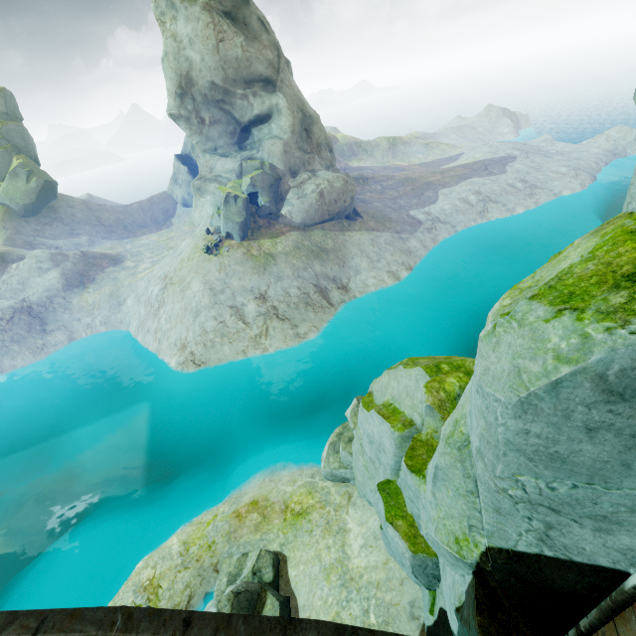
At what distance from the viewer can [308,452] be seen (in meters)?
18.6

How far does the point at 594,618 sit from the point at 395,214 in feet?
128

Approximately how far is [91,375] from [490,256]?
140 ft

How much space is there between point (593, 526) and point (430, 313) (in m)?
26.0

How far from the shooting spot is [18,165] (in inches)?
1812

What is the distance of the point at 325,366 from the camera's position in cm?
2564

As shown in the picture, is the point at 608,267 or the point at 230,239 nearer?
the point at 608,267

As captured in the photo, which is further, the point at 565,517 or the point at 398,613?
the point at 398,613

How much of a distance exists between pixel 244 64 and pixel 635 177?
1551 inches

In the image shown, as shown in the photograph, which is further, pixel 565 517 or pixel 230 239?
pixel 230 239

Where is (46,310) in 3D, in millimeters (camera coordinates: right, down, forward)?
(-29433, -807, 34438)

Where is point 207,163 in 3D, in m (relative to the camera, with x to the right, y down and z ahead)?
(-12.04, -16.80, 34.56)

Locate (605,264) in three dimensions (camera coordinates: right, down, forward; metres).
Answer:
(2.13, -0.39, 2.35)

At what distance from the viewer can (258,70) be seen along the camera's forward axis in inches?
1282

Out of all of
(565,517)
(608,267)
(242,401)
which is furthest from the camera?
(242,401)

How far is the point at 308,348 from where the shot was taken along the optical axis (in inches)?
1027

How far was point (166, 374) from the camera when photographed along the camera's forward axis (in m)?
26.8

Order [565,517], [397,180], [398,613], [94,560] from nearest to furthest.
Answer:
[565,517]
[398,613]
[94,560]
[397,180]

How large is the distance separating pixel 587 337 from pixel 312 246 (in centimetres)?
2974

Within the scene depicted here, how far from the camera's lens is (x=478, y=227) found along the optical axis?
125ft

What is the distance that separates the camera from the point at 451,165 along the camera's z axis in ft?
169

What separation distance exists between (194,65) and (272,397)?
1323 inches

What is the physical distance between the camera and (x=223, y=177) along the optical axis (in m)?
33.4
